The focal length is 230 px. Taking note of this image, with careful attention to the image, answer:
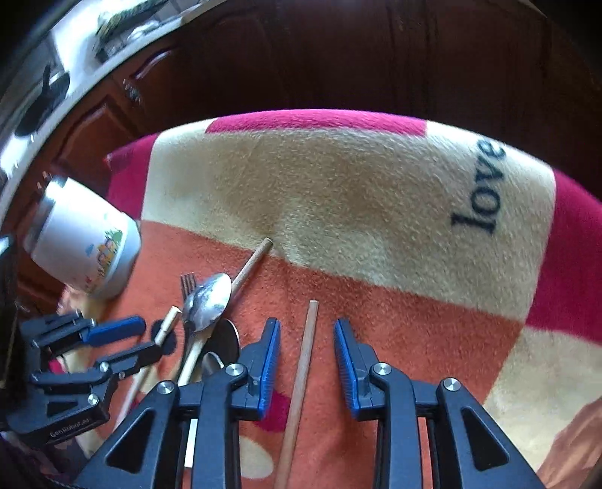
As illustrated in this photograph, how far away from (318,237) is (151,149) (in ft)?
0.72

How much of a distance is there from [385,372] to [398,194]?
3.30 inches

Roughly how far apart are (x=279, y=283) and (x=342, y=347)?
0.06 m

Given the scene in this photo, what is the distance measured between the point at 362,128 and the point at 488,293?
0.361ft

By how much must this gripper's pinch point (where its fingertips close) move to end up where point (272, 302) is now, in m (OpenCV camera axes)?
(-0.020, -0.015, 0.010)

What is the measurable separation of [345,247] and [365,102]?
81.3 centimetres

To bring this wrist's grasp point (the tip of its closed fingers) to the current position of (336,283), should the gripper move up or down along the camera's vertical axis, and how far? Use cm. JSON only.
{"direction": "up", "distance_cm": 2.7}

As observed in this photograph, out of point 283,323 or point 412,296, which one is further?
point 283,323

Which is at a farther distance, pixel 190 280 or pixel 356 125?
pixel 190 280

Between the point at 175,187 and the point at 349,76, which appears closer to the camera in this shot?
the point at 175,187

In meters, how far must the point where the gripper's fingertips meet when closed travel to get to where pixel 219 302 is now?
0.06

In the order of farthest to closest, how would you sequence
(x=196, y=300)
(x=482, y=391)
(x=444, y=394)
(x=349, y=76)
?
(x=349, y=76), (x=196, y=300), (x=482, y=391), (x=444, y=394)

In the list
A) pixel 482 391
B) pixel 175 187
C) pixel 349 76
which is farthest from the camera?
pixel 349 76

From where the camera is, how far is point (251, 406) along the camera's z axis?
65 millimetres

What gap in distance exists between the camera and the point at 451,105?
1.604 ft

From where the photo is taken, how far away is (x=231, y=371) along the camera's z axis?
0.254ft

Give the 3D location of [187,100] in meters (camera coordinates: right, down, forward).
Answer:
(-0.485, -0.703, 0.698)

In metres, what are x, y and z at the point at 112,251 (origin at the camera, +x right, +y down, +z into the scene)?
(-0.187, -0.016, 0.170)

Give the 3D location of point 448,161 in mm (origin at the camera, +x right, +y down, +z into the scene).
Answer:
(73, -53, 91)

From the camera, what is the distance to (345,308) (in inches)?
4.81

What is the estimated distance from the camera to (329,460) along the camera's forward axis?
9.5cm

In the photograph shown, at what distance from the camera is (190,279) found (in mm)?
153

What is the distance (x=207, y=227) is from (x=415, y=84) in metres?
0.77

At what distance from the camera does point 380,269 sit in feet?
0.38

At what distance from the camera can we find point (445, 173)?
93mm

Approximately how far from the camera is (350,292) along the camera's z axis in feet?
0.40

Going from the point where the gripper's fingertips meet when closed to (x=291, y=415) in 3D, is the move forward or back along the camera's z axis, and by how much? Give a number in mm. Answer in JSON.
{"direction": "back", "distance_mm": 19}
